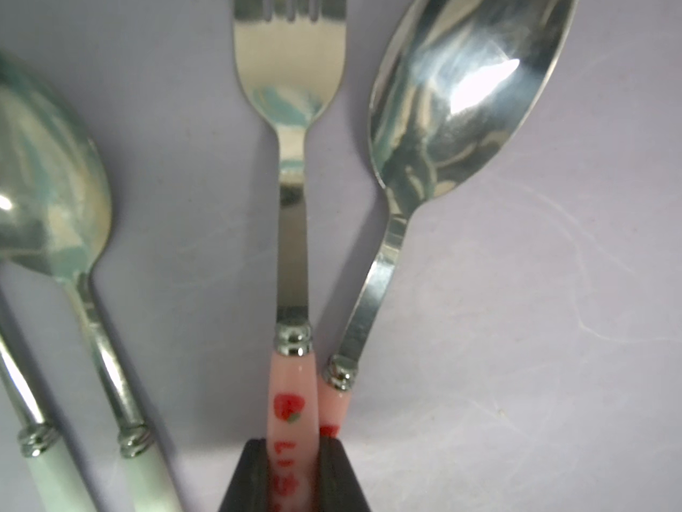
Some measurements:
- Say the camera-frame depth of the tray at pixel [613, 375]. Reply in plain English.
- 4.7 inches, roughly.
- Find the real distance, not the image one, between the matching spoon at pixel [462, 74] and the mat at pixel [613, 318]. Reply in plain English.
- That's roughly 3.2 inches.
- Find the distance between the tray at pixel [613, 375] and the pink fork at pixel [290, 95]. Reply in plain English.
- Estimated: 4.7 inches.
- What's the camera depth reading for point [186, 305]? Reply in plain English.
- Roughly 3.5 inches.
